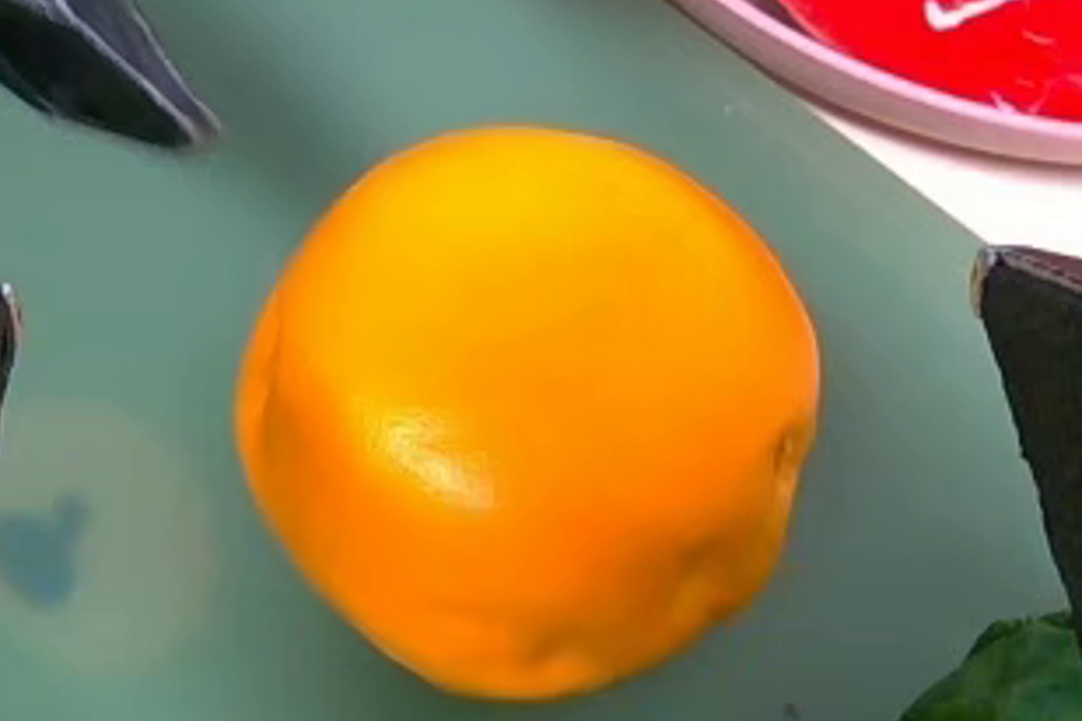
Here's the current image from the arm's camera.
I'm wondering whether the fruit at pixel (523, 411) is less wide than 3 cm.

no

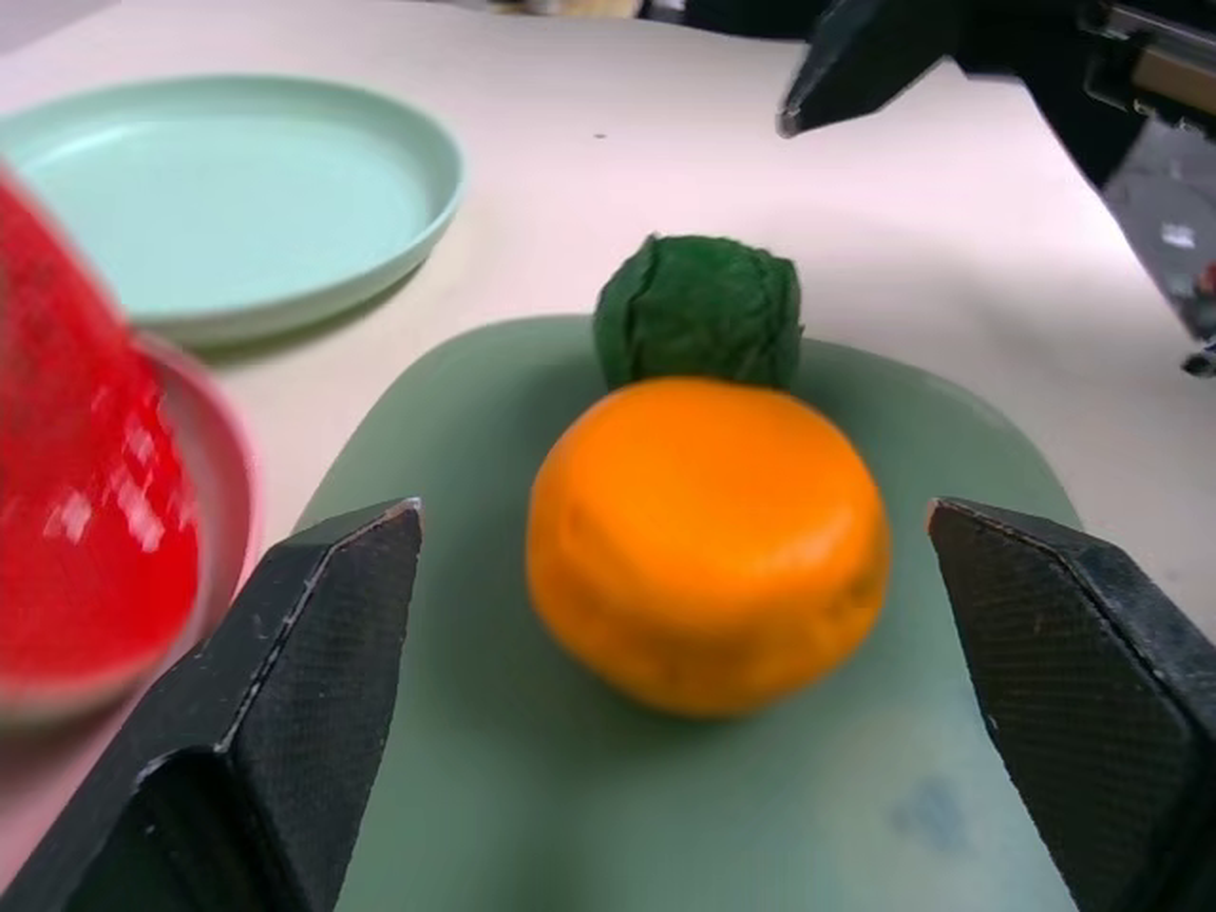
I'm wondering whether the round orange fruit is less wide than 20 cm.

yes

